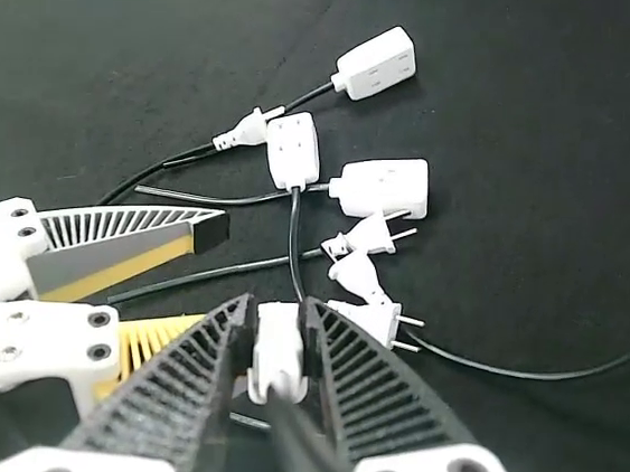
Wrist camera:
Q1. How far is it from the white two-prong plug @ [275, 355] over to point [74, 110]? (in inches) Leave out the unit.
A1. 13.0

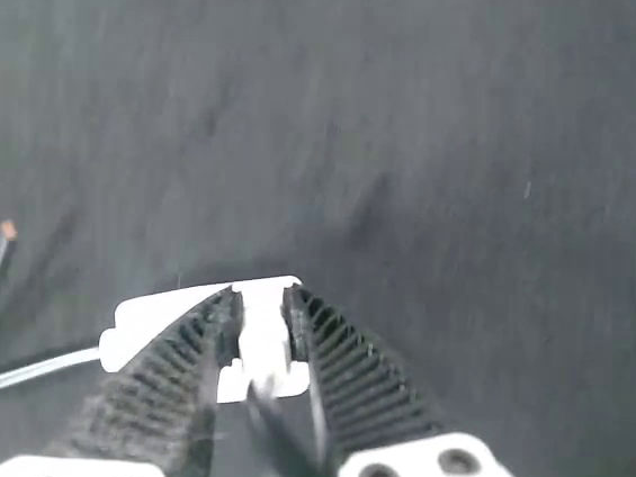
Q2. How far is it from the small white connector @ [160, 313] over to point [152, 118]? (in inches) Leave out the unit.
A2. 2.3

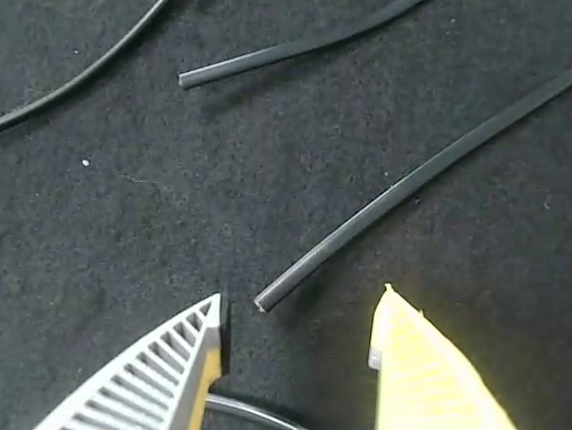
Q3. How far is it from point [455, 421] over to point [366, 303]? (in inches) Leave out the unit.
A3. 2.2

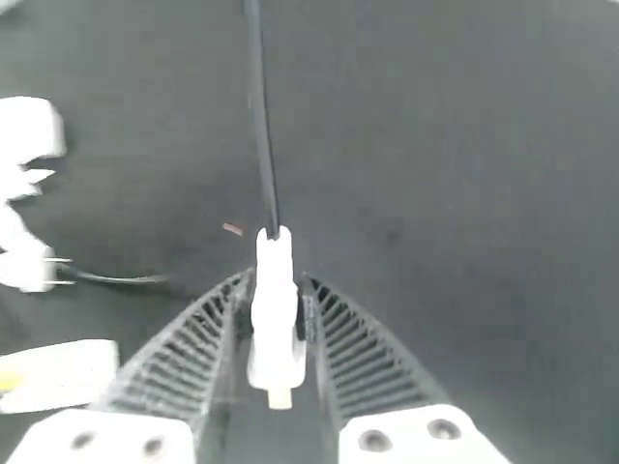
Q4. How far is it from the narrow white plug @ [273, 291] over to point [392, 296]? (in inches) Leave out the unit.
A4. 6.1

